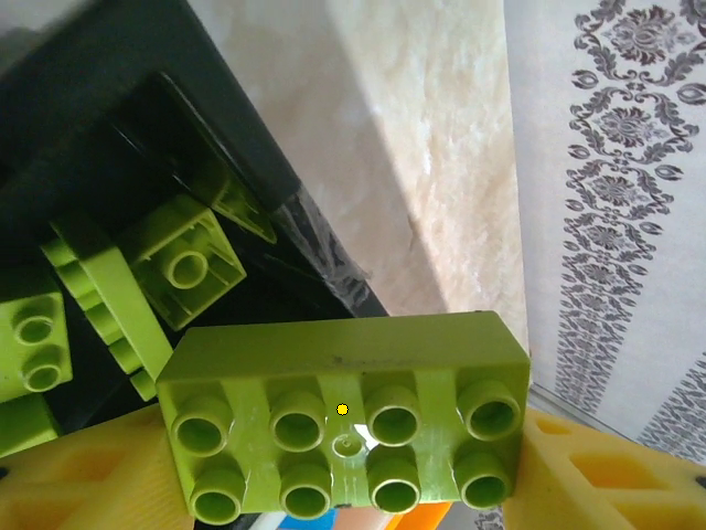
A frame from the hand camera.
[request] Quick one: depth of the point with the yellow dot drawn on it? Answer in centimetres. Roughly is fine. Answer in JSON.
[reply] {"estimate_cm": 7}
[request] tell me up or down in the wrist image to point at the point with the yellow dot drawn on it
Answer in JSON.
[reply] {"estimate": "up"}
